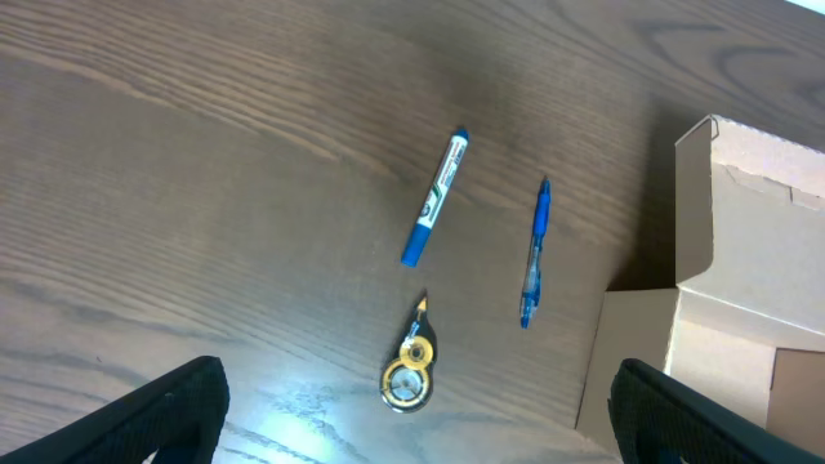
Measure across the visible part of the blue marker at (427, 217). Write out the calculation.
Real size ≈ 13.9 cm
Edge pixels: (407, 265), (464, 131)
Size in pixels = √((464 - 407)² + (265 - 131)²) = 146 px
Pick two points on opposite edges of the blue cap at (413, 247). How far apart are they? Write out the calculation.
Real size ≈ 3.7 cm
Edge pixels: (407, 264), (423, 226)
Size in pixels = √((423 - 407)² + (264 - 226)²) = 41 px
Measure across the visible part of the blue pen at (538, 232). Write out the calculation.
Real size ≈ 14.6 cm
Edge pixels: (526, 328), (545, 178)
Size in pixels = √((545 - 526)² + (328 - 178)²) = 151 px
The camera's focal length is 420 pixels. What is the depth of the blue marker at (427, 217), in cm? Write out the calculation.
Distance = focal length × real size / size in pixels = 420 × 13.9 / 146 = 40.0 cm
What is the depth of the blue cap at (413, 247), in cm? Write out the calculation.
Distance = focal length × real size / size in pixels = 420 × 3.7 / 41 = 37.9 cm
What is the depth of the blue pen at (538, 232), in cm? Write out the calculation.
Distance = focal length × real size / size in pixels = 420 × 14.6 / 151 = 40.6 cm
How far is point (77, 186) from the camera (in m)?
0.37
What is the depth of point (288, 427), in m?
0.36
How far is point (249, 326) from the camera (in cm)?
36.5
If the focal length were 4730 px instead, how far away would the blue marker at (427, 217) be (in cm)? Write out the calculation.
Distance = focal length × real size / size in pixels = 4730 × 13.9 / 146 = 450.3 cm
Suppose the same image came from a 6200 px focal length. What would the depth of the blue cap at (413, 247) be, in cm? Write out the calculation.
Distance = focal length × real size / size in pixels = 6200 × 3.7 / 41 = 559.5 cm
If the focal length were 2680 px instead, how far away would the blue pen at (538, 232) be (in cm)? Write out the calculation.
Distance = focal length × real size / size in pixels = 2680 × 14.6 / 151 = 259.1 cm
